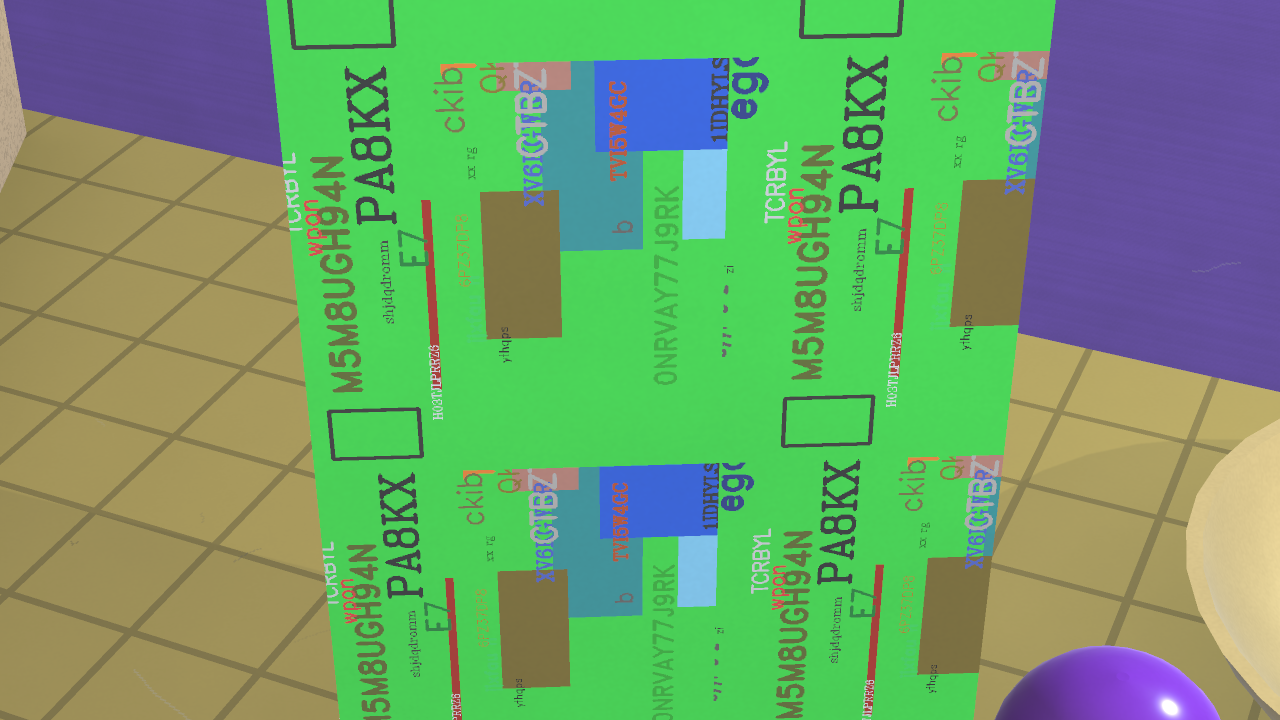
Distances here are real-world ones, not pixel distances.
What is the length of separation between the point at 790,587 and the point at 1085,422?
0.618ft

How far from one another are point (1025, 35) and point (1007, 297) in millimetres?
37

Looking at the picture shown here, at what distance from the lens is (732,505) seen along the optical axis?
295 mm

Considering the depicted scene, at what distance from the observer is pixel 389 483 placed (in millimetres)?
290

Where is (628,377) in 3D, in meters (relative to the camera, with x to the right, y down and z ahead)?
(-0.001, 0.002, 0.283)

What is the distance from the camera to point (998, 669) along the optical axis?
1.341ft

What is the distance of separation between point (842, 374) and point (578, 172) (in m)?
0.046

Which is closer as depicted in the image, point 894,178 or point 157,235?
point 894,178

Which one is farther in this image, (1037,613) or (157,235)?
(157,235)

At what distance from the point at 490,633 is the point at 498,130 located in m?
0.079

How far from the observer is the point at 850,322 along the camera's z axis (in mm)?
280

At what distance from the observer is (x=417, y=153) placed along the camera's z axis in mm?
263

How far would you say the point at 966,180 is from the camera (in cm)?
26.9

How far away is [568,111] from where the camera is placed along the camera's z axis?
26.1 centimetres

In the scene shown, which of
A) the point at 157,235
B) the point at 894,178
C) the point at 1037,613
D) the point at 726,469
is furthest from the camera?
the point at 157,235

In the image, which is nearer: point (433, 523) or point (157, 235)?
point (433, 523)

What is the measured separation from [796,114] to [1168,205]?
60.8cm

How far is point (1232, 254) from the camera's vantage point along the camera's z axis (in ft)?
2.760

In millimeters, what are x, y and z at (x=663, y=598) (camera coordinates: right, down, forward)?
(3, 33, 304)

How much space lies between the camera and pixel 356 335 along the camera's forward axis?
0.277m

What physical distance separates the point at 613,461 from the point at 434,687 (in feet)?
0.153

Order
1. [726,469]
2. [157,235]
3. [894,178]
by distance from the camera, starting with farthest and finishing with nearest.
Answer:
[157,235], [726,469], [894,178]

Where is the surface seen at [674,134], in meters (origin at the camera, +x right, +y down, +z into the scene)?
(0.004, -0.027, 0.264)
